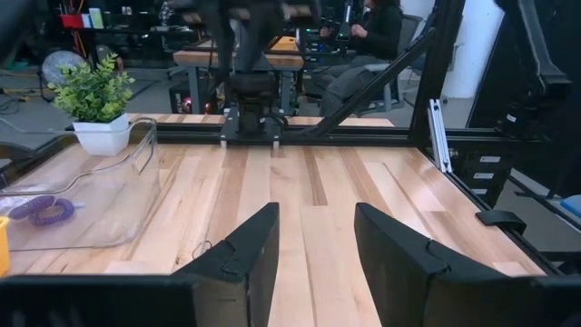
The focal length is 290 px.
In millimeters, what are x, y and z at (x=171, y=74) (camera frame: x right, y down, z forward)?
(-1671, -1259, 4031)

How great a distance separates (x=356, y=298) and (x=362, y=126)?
0.463 meters

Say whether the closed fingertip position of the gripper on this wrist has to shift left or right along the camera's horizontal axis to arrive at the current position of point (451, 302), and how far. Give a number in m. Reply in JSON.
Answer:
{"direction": "right", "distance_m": 0.019}

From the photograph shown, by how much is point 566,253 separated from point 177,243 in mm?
2112

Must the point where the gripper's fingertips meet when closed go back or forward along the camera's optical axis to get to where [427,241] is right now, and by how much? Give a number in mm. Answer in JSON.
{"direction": "back", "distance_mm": 35}

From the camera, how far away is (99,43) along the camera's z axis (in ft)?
12.365

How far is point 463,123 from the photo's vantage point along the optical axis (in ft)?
10.200

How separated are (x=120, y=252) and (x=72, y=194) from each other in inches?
3.55

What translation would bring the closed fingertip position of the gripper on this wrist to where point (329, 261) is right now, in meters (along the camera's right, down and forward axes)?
(0.033, 0.091, 0.233)

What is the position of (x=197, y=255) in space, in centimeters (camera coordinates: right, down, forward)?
(-11.1, 10.4, 34.1)

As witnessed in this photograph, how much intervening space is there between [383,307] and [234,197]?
384mm

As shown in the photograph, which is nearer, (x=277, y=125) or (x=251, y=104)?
(x=251, y=104)

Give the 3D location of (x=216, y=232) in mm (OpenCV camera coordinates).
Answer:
(-98, 85, 378)

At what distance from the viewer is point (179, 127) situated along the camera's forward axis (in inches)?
25.66

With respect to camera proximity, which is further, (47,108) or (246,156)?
(47,108)

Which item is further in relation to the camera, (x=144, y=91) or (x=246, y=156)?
(x=144, y=91)

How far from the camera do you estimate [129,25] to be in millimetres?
3662

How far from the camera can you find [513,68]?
8.269 ft

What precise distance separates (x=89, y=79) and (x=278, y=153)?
35.3 centimetres

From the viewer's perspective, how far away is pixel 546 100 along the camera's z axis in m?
0.585

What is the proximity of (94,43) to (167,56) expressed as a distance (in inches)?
34.99

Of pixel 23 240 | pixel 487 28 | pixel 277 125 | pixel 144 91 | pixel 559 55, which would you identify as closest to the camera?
pixel 23 240

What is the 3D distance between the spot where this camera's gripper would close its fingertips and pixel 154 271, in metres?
0.279

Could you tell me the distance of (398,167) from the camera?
1.829ft

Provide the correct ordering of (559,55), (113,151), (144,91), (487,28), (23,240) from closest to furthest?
1. (23,240)
2. (113,151)
3. (559,55)
4. (487,28)
5. (144,91)

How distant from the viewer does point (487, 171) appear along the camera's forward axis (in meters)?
0.670

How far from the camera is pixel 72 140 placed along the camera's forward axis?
586mm
